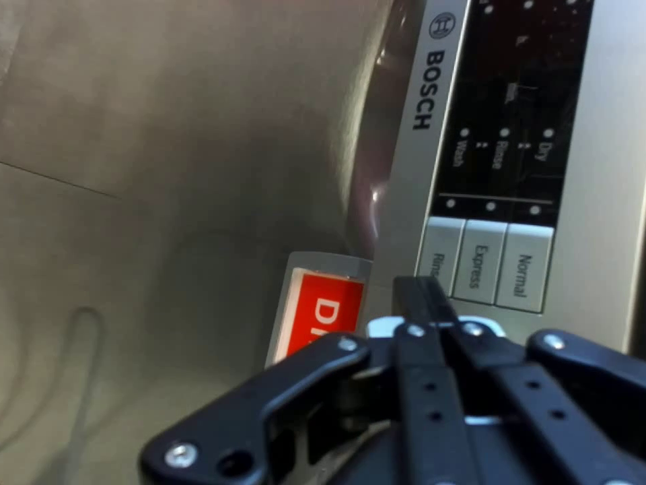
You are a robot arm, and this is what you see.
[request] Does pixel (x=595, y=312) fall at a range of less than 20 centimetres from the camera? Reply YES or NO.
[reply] YES
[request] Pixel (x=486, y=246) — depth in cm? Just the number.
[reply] 18.2
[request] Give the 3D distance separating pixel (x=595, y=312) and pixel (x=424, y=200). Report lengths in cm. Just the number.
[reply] 7.5
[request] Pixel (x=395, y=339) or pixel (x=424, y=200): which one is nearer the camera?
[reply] pixel (x=395, y=339)
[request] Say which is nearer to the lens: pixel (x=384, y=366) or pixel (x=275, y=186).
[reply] pixel (x=384, y=366)
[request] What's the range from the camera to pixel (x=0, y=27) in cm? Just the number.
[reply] 69.7
